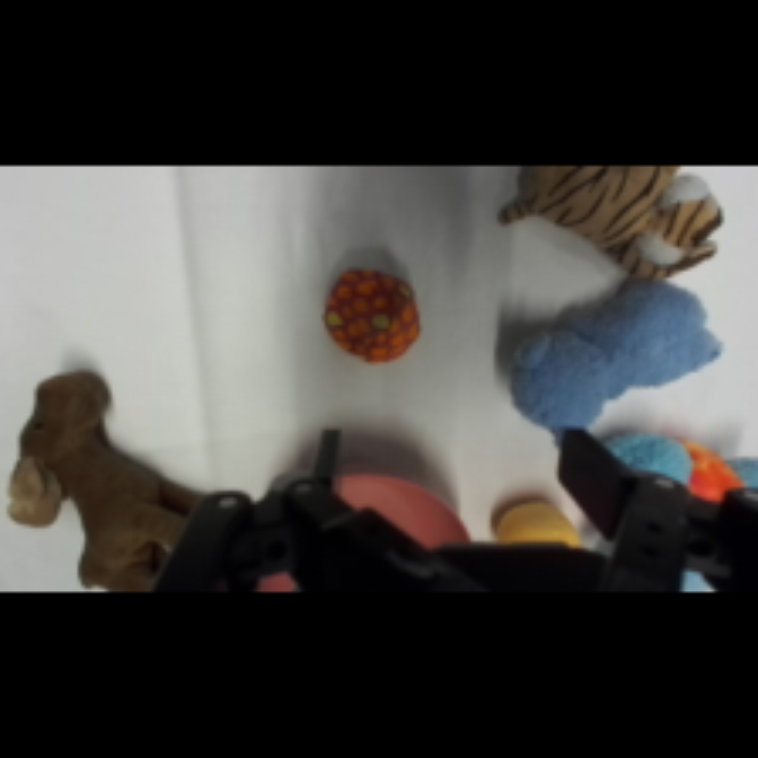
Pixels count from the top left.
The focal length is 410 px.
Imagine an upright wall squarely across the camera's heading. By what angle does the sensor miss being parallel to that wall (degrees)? 75
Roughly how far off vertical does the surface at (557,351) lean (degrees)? 51
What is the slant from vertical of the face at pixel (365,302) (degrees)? 63
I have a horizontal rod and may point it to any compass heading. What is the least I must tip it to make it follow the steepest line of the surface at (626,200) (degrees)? 9
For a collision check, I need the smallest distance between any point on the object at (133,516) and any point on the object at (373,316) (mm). 180
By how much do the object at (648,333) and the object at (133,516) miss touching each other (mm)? 270
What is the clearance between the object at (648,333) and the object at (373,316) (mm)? 68
